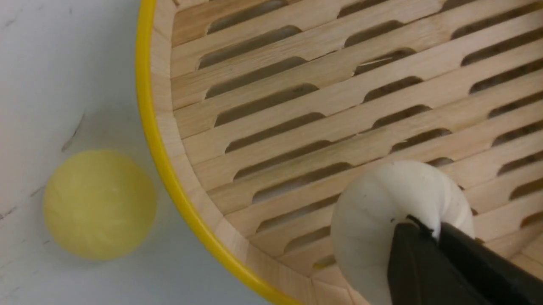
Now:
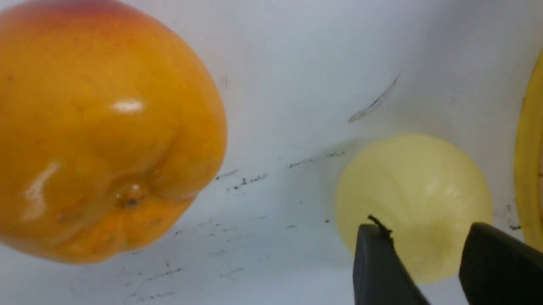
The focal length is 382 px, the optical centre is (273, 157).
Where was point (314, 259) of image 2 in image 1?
[72, 266]
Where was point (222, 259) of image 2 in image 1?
[4, 285]
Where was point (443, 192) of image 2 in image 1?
[93, 187]
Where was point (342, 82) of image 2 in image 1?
[44, 126]
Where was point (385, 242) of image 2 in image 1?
on the gripper
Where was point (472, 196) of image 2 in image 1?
[118, 185]
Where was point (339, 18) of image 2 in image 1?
[26, 82]
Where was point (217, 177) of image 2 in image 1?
out of view
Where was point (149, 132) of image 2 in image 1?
out of view
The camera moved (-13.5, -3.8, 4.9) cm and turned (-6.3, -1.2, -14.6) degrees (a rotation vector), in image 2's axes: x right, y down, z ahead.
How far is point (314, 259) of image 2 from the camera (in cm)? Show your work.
Match in image 1: (72, 266)
Lens distortion: small
Corrected for the turn = (72, 266) rotated by (6.3, 1.2, 14.6) degrees = (70, 170)
Shift in x = 70 − 314 = -244 px
Pixels from centre = 70 − 273 = -203 px
Depth = (focal length × move right − pixels from centre × move ahead) / shift = (382 × (-13.5) − (-203) × 4.9) / (-244) = (-5157 − (-994.7)) / (-244) = -4162.3 / (-244) = 17.1 cm
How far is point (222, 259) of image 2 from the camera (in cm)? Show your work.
Match in image 1: (4, 285)
Lens distortion: small
Corrected for the turn = (4, 285) rotated by (6.3, 1.2, 14.6) degrees = (4, 171)
Shift in x = 4 − 222 = -218 px
Pixels from centre = 4 − 273 = -269 px
Depth = (focal length × move right − pixels from centre × move ahead) / shift = (382 × (-13.5) − (-269) × 4.9) / (-218) = (-5157 − (-1318.1)) / (-218) = -3838.9 / (-218) = 17.6 cm
